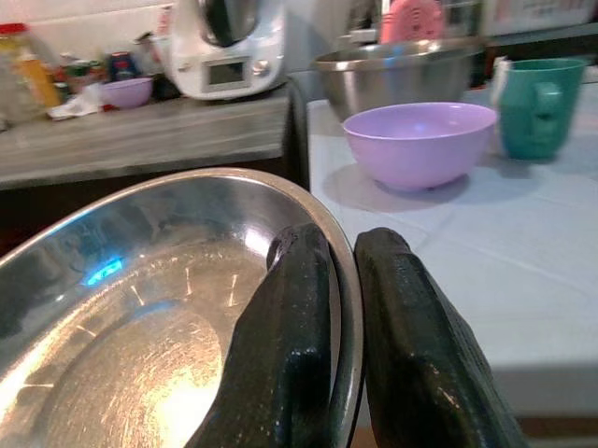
<question>In this image, is the shallow round steel plate at x=140, y=316 over 40cm away from the camera? Return a boolean. Write 'missing' for anything that's not in the picture.</question>
<answer>false</answer>
<question>What's the distance to the spot at x=421, y=287 from the camera position? No need to be exact.</question>
<answer>Measured from the camera, the spot at x=421, y=287 is 7cm away.</answer>
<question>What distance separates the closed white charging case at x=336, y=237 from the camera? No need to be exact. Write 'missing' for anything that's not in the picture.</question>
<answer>missing</answer>
<question>Is the spot at x=35, y=91 nearer to the camera than the spot at x=414, y=133, or the other way round?</question>
<answer>Of the spot at x=35, y=91 and the spot at x=414, y=133, the one nearer the lens is the spot at x=414, y=133.</answer>
